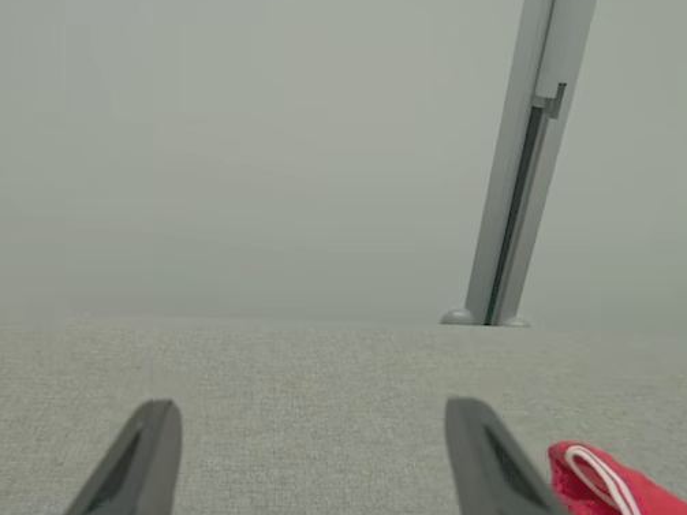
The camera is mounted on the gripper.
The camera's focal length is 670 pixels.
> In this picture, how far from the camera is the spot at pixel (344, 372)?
40.1 cm
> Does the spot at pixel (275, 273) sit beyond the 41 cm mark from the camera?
yes
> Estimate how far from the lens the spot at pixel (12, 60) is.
70.5 cm
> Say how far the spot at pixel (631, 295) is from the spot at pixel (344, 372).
54.2 cm
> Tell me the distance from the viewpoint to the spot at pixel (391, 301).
82.3 cm
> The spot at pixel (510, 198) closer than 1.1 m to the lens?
yes
